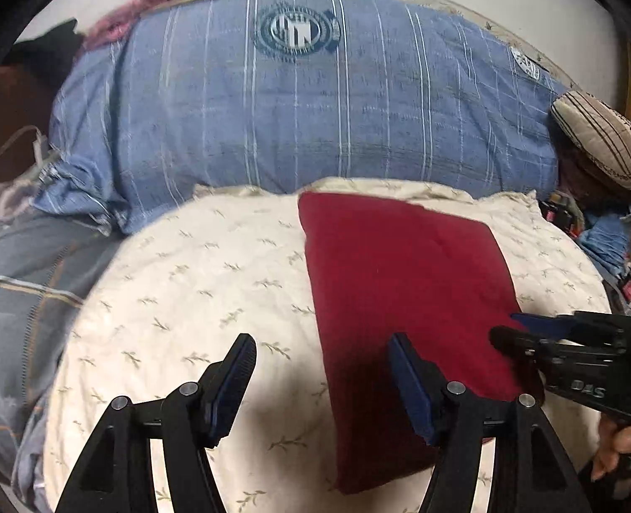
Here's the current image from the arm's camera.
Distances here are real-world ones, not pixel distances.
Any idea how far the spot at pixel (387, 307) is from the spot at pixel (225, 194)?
Looks like 0.334 m.
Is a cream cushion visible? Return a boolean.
True
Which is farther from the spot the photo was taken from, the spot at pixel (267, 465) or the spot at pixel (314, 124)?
The spot at pixel (314, 124) sits farther back.
